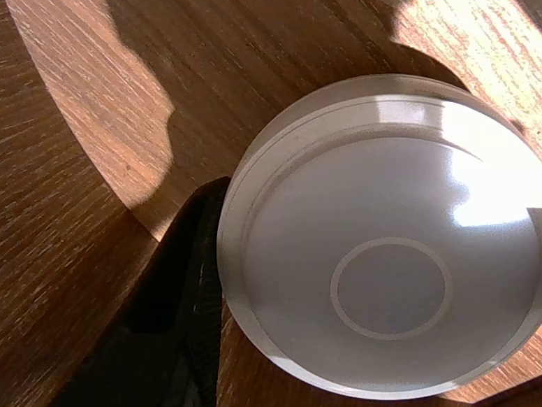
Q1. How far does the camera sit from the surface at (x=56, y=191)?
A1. Approximately 16.3 cm.

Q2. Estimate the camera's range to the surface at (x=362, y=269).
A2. Approximately 8.9 cm.

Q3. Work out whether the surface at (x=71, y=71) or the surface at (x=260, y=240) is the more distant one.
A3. The surface at (x=71, y=71).

